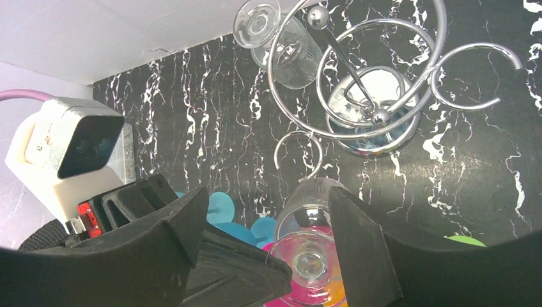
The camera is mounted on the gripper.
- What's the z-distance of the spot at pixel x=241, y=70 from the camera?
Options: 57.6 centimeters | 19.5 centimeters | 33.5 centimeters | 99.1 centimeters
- 57.6 centimeters
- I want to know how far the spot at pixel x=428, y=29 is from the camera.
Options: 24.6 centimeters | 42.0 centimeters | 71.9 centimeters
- 42.0 centimeters
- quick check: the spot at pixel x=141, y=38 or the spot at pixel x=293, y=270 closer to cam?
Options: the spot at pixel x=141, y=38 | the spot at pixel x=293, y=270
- the spot at pixel x=293, y=270
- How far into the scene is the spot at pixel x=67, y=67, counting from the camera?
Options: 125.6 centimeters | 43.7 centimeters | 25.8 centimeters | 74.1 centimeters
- 74.1 centimeters
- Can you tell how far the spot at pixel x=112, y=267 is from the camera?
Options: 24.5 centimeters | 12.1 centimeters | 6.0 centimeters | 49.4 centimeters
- 6.0 centimeters
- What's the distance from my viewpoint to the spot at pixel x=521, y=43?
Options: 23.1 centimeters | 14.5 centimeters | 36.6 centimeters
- 36.6 centimeters
